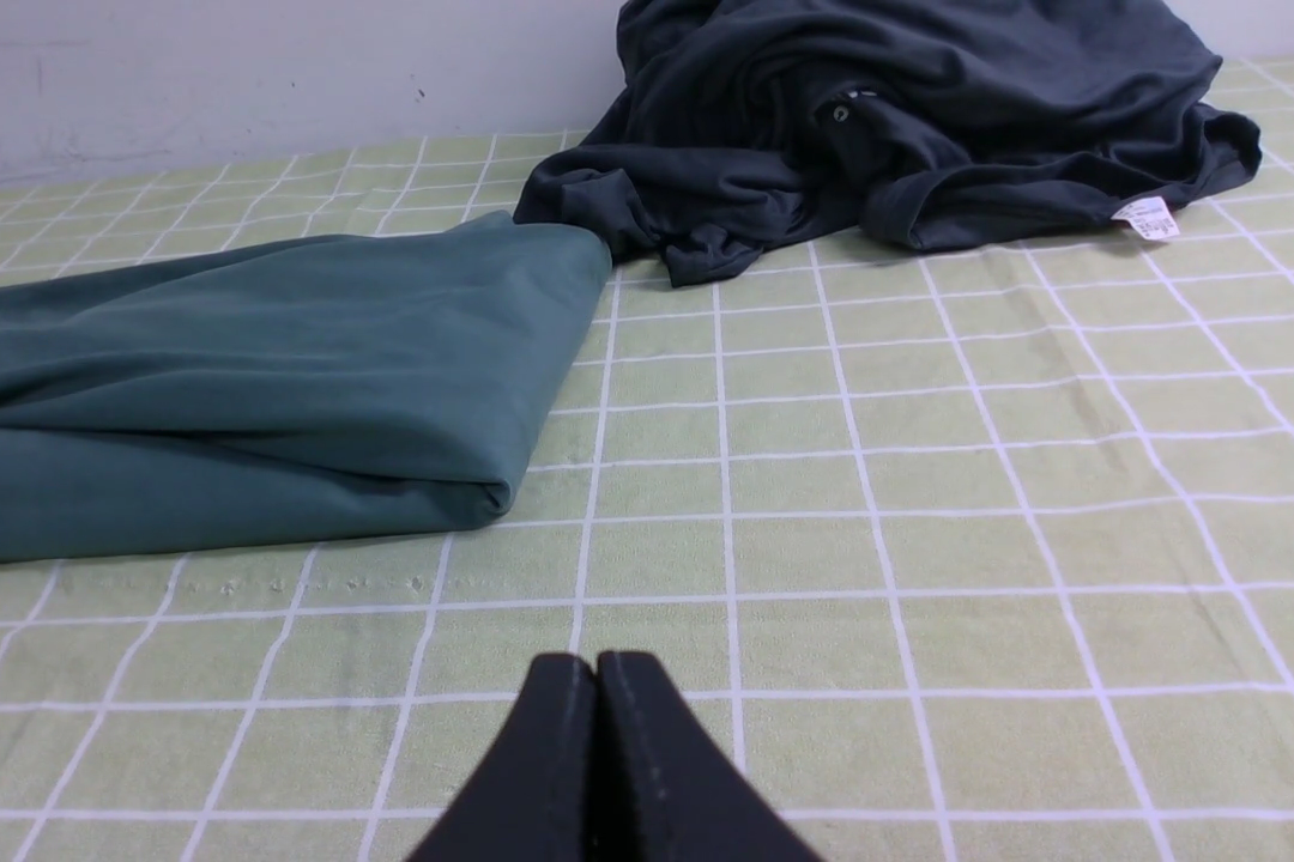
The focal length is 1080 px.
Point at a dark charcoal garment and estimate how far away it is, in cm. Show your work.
Pixel: (960, 123)
Endpoints: (581, 143), (1257, 143)
Apparent size = 1257 - 581 = 676 px
True size ≈ 32.8 cm
Distance = focal length · true size / apparent size = 1080 · 32.8 / 676 = 52.4 cm
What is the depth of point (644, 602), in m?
0.34
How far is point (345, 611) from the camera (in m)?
0.36
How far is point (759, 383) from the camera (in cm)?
43.7
